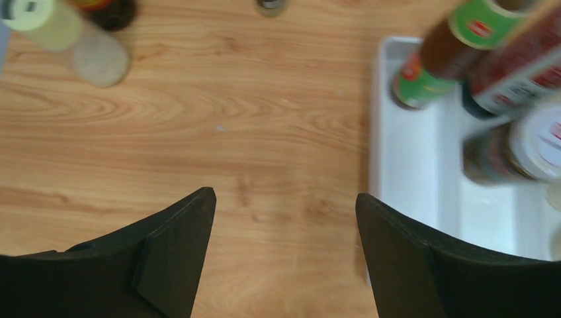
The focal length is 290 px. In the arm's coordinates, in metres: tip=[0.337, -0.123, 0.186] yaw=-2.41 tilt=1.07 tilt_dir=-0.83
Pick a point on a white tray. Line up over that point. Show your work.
White tray: pixel (501, 218)
Going straight down, the gripper lands at: (290, 208)
Gap right in the image ≈ 0.230 m
Gap up in the image ≈ -0.007 m
Image right, in the arm's axes = (cos(yaw), sin(yaw)) = (cos(-2.41), sin(-2.41)) = (-0.744, -0.668)
Image up, in the arm's axes = (-sin(yaw), cos(yaw)) = (0.668, -0.744)
Move = gap right * image right + gap up * image up = 0.230 * (-0.744, -0.668) + (-0.007) * (0.668, -0.744) = (-0.176, -0.148) m
New position = tip + move = (0.337, -0.123) + (-0.176, -0.148) = (0.161, -0.271) m
Length of the move = sqrt((-0.176)^2 + (-0.148)^2) = 0.230 m
Lined up before moving (within 0.02 m)? 0.230 >= 0.02, so no
